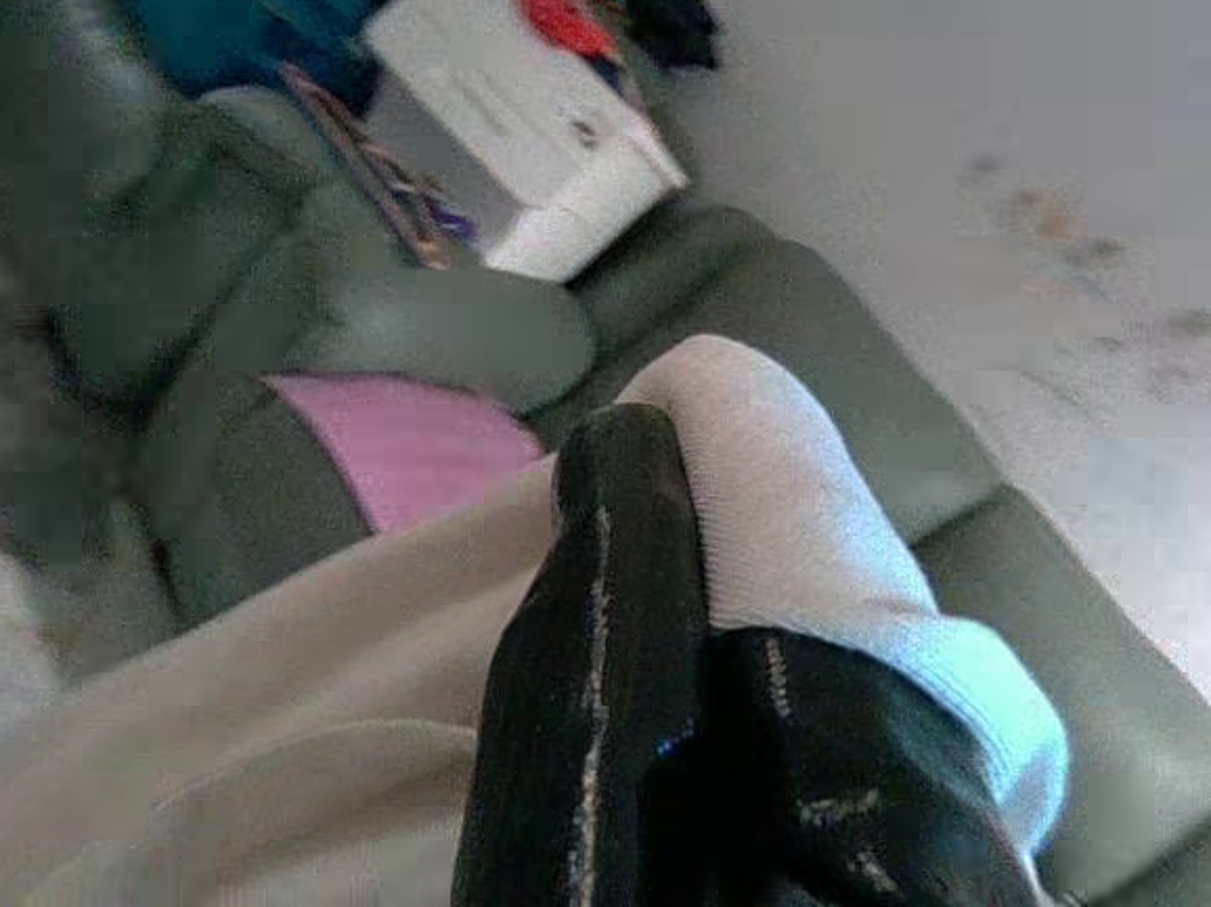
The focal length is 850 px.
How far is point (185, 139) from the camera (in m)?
1.007
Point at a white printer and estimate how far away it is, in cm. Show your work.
Pixel: (495, 112)
Endpoints: (439, 182), (576, 56)
Size in the image = √((576 − 439)² + (182 − 56)²) = 186 px
Physical size ≈ 24.9 cm
Depth = focal length × physical size ÷ size in the image = 850 × 24.9 ÷ 186 = 113.8 cm
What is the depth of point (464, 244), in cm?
111.0
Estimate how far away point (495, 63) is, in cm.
103.7
